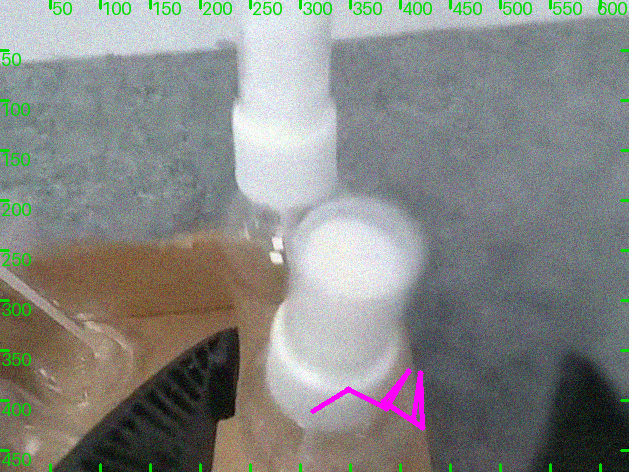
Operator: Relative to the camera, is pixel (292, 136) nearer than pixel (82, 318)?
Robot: Yes.
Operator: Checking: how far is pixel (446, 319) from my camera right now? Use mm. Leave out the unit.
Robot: 232
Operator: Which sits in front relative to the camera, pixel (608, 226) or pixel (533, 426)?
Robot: pixel (533, 426)
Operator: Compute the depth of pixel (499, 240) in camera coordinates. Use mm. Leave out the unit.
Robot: 253
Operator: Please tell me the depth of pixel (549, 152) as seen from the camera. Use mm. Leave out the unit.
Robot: 281
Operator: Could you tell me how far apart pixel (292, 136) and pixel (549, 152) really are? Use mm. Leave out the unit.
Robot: 202
